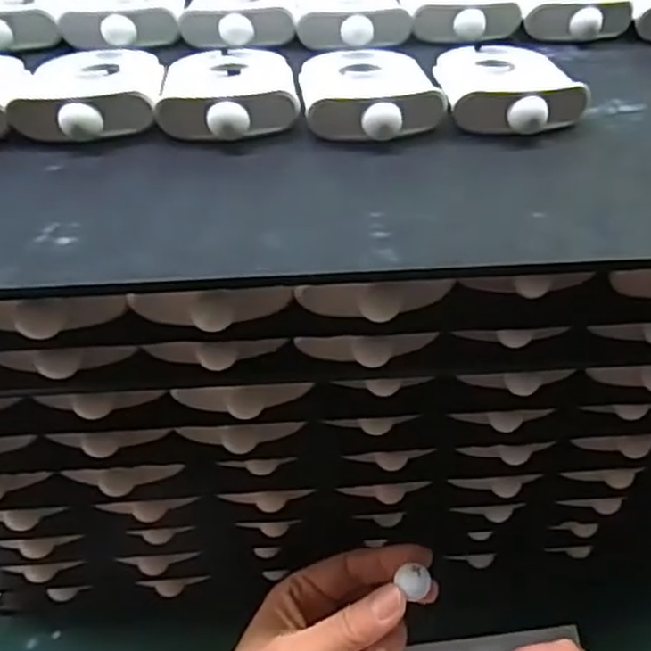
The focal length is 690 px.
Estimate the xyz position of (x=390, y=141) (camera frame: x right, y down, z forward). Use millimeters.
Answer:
(30, -78, 299)

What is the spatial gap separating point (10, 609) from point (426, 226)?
337 mm

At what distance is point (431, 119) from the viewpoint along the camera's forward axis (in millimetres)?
294

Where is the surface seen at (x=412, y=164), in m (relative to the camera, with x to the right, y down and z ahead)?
(0.038, -0.067, 0.289)

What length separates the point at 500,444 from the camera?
1.053 feet

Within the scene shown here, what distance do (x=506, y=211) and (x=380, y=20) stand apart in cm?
15.2

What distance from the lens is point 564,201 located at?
0.858 ft

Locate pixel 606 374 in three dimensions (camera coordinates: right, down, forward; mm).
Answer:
(127, 22, 295)

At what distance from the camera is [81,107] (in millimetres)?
292

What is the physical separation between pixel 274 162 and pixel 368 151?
0.040m

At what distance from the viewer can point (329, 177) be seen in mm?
284

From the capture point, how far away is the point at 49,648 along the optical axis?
15.58 inches

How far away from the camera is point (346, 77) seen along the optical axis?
1.063ft

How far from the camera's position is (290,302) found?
25.7 cm

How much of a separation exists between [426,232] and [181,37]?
19.6cm

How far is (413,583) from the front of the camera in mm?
304
